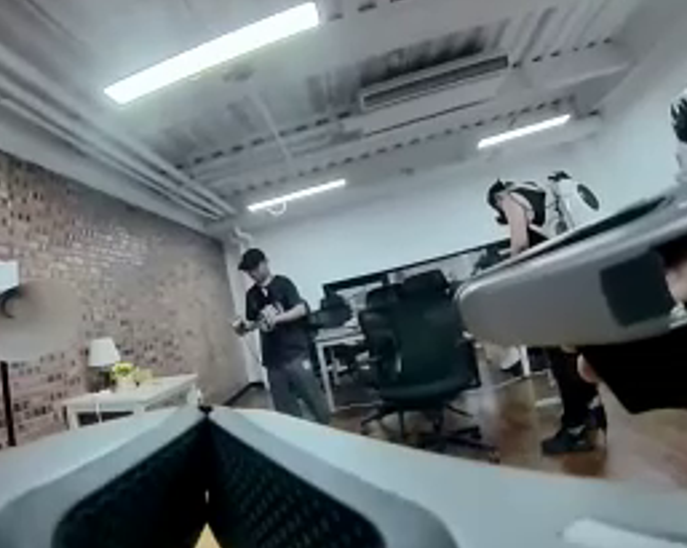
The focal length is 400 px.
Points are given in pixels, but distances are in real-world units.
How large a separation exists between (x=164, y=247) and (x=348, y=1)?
9.541 feet

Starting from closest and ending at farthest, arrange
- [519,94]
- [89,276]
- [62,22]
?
1. [62,22]
2. [89,276]
3. [519,94]

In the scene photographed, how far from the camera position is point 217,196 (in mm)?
4656

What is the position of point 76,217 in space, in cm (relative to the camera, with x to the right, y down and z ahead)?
(-189.4, -37.0, 243.3)

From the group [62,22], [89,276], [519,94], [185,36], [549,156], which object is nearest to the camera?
[62,22]

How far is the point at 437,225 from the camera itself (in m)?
5.240

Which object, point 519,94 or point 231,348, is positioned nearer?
point 519,94

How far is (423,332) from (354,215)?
9.004ft

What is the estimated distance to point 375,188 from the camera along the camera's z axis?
5.191 m

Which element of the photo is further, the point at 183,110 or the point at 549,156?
the point at 549,156

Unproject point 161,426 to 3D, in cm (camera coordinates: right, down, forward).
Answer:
(-4.2, 4.0, 9.2)

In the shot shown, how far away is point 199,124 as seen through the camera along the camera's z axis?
333.5 cm

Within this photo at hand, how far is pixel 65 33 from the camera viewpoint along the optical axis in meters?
1.716

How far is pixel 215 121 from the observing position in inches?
132.88

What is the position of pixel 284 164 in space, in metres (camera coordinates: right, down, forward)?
(-0.609, -1.203, 4.329)

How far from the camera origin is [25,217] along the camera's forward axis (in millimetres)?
1905

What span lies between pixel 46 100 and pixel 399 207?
4202 mm

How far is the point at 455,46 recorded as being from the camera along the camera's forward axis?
3391 mm

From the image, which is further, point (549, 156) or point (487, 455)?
point (549, 156)

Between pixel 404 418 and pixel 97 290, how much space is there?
2.621m

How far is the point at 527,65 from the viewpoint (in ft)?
13.498

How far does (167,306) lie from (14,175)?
6.959 ft

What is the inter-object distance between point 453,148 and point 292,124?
2244 millimetres
